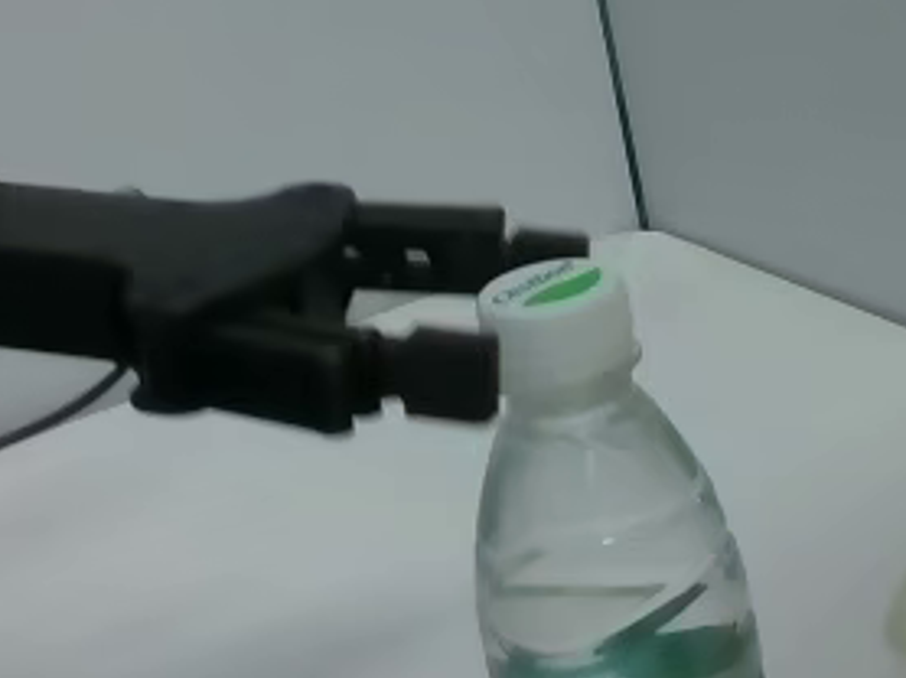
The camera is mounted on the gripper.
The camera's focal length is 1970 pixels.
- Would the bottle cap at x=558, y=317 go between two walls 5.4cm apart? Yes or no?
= yes
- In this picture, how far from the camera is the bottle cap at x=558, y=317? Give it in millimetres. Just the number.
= 404
